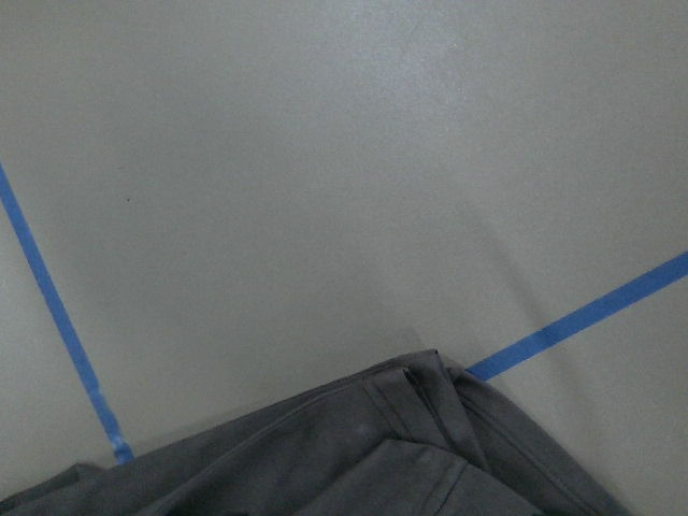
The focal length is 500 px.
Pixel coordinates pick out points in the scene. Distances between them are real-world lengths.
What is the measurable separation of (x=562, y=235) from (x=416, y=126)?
0.096 m

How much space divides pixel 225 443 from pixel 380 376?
96 mm

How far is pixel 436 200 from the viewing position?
0.876 ft

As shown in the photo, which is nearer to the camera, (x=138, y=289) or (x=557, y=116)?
(x=557, y=116)

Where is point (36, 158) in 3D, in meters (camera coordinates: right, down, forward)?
(-0.199, -0.063, 0.320)

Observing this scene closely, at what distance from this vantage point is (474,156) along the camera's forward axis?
0.870 feet

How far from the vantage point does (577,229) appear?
252mm

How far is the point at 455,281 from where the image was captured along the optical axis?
261mm

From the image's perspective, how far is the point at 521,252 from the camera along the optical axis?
0.256 metres

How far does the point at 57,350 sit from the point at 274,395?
142 millimetres

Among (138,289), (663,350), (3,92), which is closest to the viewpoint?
(663,350)

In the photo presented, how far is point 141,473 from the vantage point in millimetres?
284

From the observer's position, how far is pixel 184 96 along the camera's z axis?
0.992 ft

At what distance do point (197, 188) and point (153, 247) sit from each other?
0.146 ft

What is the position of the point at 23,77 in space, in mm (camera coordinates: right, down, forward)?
(-213, -118, 327)

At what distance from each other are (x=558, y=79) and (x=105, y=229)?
10.75 inches

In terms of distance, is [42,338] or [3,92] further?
[3,92]

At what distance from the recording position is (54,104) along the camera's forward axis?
0.320 meters

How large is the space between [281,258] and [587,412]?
176 mm

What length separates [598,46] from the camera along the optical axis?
0.257 metres

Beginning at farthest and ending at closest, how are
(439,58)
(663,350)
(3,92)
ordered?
(3,92) → (439,58) → (663,350)

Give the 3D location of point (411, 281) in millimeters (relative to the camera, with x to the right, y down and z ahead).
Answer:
(35, 13, 266)
